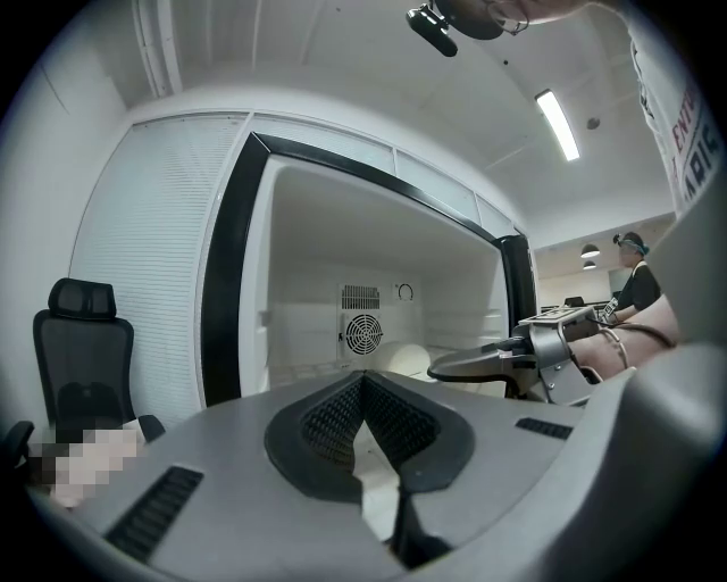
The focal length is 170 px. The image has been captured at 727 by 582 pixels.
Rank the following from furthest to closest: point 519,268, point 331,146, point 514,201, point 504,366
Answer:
point 514,201 > point 331,146 > point 519,268 > point 504,366

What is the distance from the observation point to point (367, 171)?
0.13 meters

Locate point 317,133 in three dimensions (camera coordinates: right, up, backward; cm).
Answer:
(-30.6, 103.7, -89.4)

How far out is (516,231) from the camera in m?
2.03

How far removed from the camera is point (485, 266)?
0.911ft

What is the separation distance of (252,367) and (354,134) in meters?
1.50

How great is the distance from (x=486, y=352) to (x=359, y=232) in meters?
0.19

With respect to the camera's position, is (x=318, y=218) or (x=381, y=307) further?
(x=381, y=307)

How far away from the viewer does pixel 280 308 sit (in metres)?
0.27

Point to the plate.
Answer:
(403, 360)

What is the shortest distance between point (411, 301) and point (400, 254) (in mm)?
170

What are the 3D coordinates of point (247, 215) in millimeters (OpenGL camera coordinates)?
(-65, 41, -82)

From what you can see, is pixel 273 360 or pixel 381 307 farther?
pixel 381 307

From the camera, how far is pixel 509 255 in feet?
0.83

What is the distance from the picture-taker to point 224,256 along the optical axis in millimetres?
74

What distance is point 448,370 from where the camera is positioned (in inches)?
6.05

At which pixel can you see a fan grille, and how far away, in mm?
[361, 333], 324 mm

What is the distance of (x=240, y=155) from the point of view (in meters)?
0.08

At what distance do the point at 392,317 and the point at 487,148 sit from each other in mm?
2921
